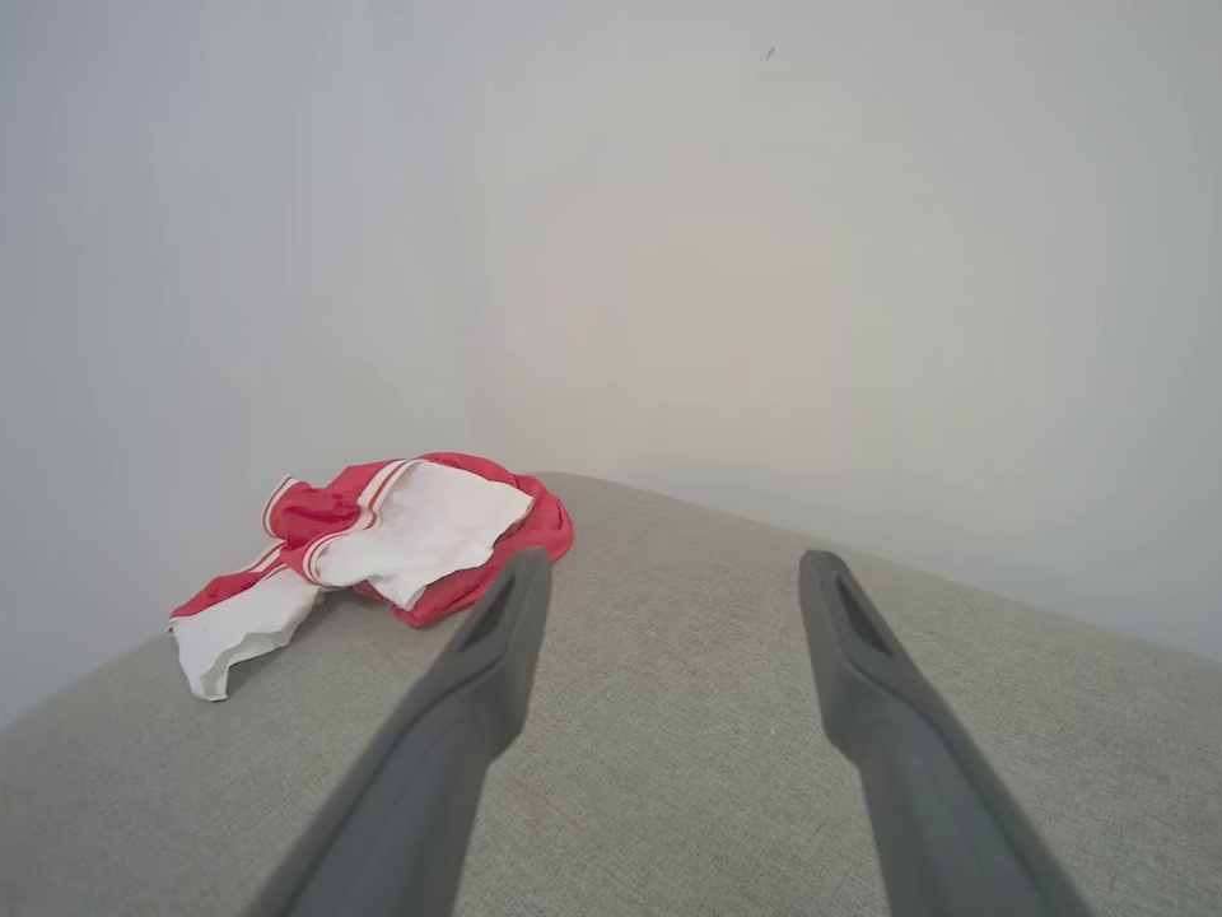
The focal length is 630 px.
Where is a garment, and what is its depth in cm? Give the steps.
Position in the image: (410, 530)
Endpoints: (171, 618), (541, 484)
Span in the image = √((541 - 171)² + (618 - 484)²) = 394 px
Real span ≈ 27.7 cm
Distance from the camera = focal length · real span / span in the image = 630 · 27.7 / 394 = 44.3 cm
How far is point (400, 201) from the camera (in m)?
0.883
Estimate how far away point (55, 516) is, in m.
0.670
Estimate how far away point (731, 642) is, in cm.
34.7
